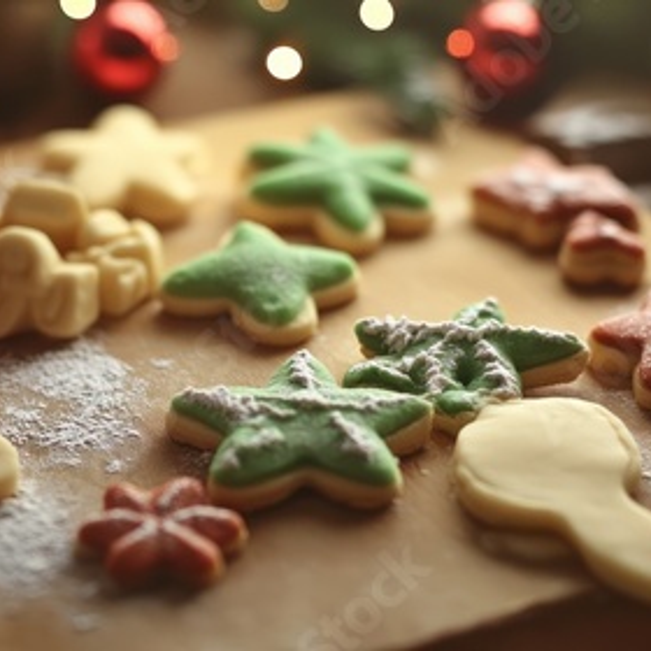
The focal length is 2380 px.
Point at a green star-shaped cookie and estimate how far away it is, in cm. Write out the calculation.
Position in the image: (301, 435)
Endpoints: (170, 433), (424, 440)
Span in pixels = √((424 - 170)² + (440 - 433)²) = 254 px
Physical span ≈ 6.7 cm
Depth = focal length · physical span / span in pixels = 2380 · 6.7 / 254 = 62.8 cm
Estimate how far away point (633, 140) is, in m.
0.828
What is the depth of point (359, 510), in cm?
62.7
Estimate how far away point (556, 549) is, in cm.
61.0
